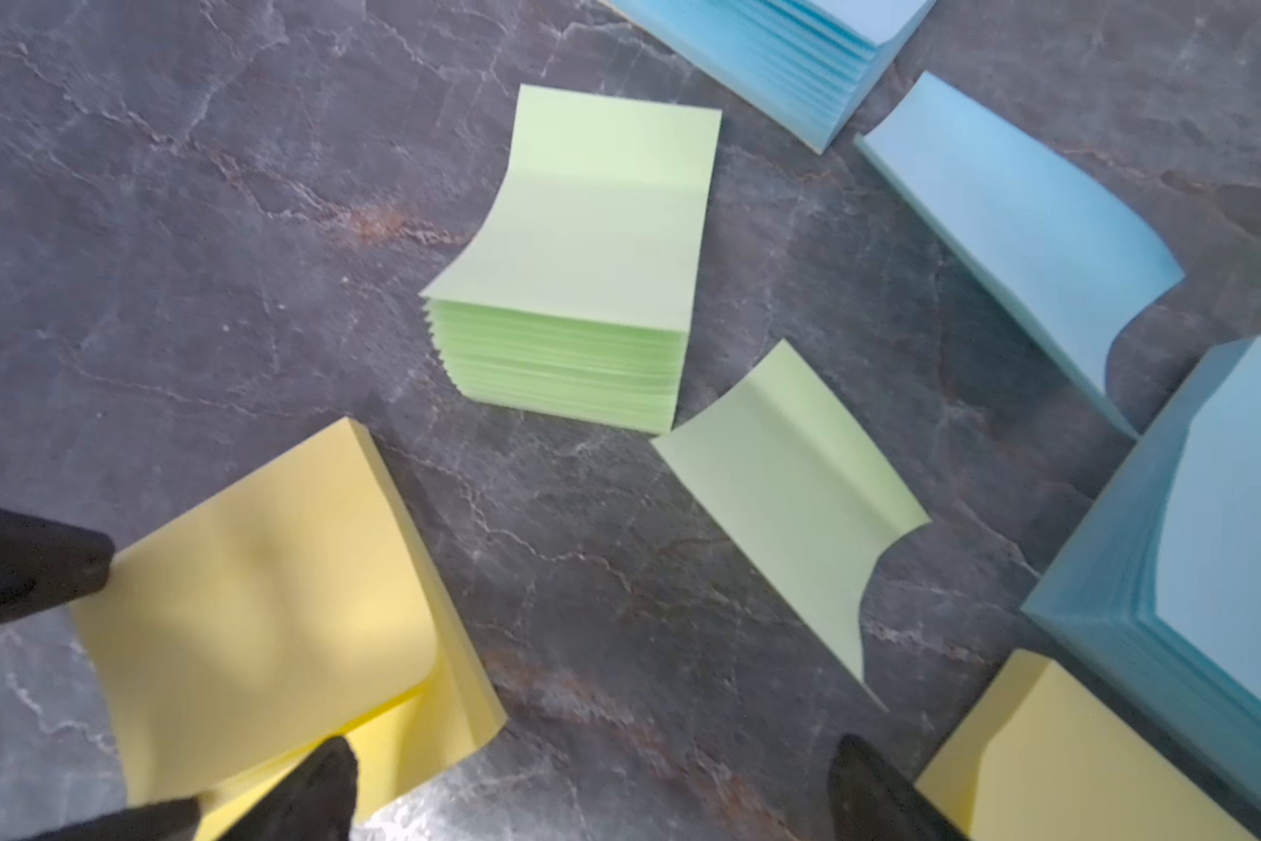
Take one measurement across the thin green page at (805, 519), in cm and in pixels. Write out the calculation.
Real size ≈ 4.0 cm
Edges: (754, 564), (882, 454)
Size in the image = sqrt((882 - 754)^2 + (564 - 454)^2) = 169 px
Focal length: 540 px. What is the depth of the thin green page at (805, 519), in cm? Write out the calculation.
Distance = focal length * real size / size in the image = 540 * 4.0 / 169 = 12.8 cm
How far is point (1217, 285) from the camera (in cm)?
13.3
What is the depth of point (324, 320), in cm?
14.3
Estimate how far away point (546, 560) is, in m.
0.13
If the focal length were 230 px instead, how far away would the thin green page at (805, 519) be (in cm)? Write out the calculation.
Distance = focal length * real size / size in the image = 230 * 4.0 / 169 = 5.4 cm
